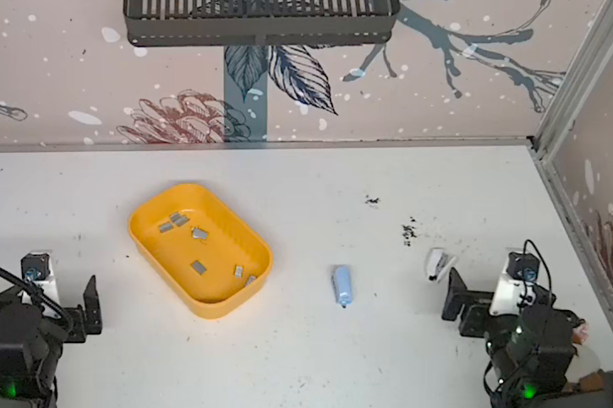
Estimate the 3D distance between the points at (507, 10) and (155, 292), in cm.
76.8
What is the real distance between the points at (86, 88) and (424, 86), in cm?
65.1
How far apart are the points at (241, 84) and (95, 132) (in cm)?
31.7
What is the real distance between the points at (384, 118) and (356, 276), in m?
0.368
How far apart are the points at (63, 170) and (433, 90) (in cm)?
73.9
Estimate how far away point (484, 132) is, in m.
1.261
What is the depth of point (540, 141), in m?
1.249
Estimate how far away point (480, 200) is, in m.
1.140
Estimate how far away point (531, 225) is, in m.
1.108
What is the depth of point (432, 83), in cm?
117.6
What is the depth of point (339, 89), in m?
1.187
